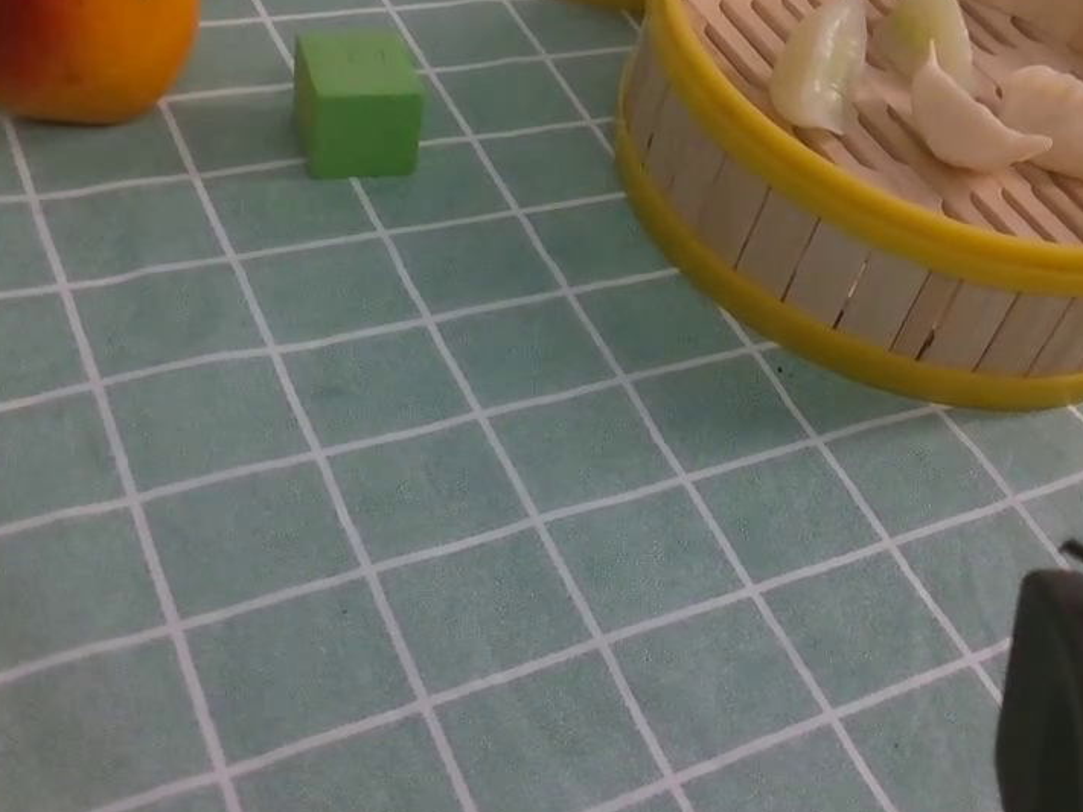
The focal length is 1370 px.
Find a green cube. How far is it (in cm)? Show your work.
Pixel: (357, 86)
Opposite edges: (359, 31), (359, 175)
Span in pixels = 175 − 31 = 144 px
True span ≈ 5.0 cm
Distance = focal length × true span / span in pixels = 1370 × 5.0 / 144 = 47.6 cm
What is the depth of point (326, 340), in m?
0.421
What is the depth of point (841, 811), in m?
0.350
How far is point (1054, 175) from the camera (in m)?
0.508
